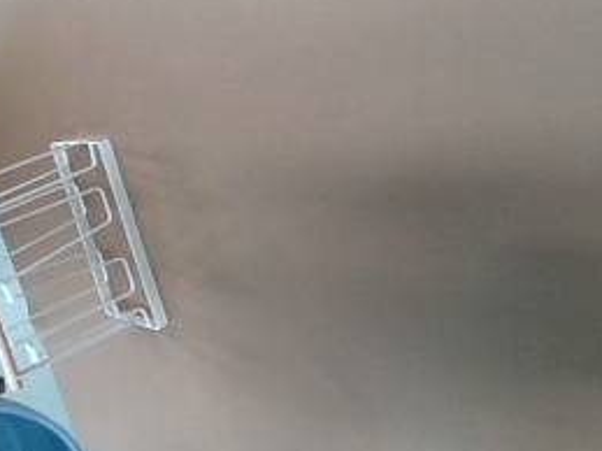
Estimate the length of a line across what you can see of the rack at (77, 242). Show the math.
Real size ≈ 27.7 cm
Edges: (21, 161), (90, 346)
Size in the image = √((90 − 21)² + (346 − 161)²) = 197 px
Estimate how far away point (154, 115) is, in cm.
88.5
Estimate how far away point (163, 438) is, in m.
1.178
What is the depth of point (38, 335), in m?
1.486
